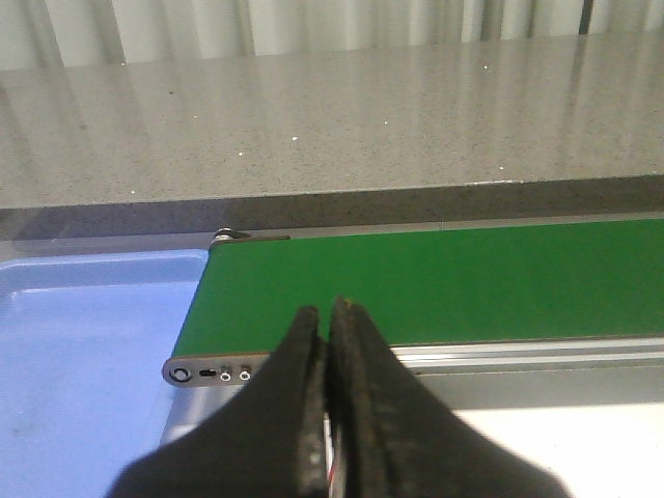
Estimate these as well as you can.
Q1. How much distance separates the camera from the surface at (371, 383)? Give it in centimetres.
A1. About 8.2 centimetres.

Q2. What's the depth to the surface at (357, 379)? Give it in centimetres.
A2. 8.6 centimetres from the camera.

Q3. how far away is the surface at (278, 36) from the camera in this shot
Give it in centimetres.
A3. Roughly 106.3 centimetres.

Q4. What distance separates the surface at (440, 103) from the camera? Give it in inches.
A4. 29.3 inches or so.

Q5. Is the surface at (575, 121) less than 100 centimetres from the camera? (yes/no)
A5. Yes

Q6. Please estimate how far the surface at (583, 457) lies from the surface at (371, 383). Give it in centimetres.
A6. The distance is about 35.0 centimetres.

